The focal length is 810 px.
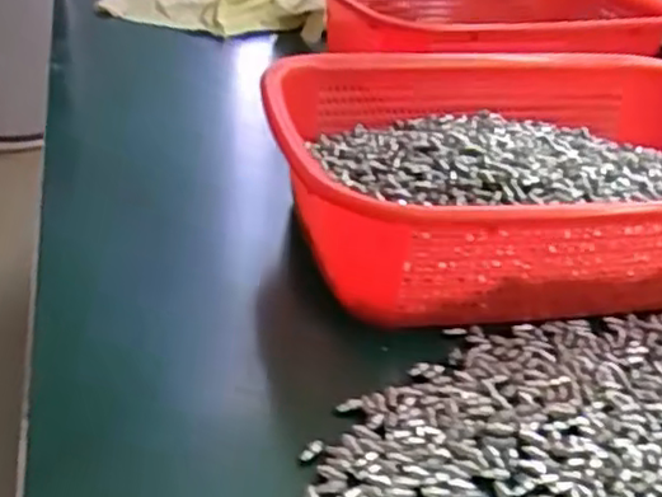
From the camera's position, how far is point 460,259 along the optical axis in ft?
1.126

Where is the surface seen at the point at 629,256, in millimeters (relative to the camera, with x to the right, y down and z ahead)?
(134, 3, 360)

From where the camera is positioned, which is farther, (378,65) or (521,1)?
(521,1)

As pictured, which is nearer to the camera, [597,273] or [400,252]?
[400,252]

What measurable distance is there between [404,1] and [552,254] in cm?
48.0

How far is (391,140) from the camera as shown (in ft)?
1.473

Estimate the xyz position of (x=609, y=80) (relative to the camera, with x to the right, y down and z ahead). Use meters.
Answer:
(0.188, -0.113, 0.537)

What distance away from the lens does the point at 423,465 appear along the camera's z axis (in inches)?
11.60

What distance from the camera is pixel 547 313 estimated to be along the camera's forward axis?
373 millimetres

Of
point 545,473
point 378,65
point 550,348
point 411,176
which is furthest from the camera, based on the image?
point 378,65

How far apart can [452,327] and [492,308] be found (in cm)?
2.0

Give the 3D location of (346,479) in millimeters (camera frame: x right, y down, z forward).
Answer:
(6, 80, 286)

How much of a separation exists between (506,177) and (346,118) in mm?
130

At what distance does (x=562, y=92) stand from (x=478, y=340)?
25.1 cm

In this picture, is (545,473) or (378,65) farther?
(378,65)

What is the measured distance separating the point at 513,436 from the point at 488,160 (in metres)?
0.154

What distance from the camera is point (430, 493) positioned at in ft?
0.935

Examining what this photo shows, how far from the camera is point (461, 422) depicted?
312mm

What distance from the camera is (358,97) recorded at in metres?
0.504

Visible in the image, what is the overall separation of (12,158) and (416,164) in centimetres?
203.2

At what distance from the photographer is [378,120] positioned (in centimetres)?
51.2

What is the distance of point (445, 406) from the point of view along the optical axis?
1.049ft

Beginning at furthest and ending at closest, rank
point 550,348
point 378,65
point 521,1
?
point 521,1 > point 378,65 > point 550,348
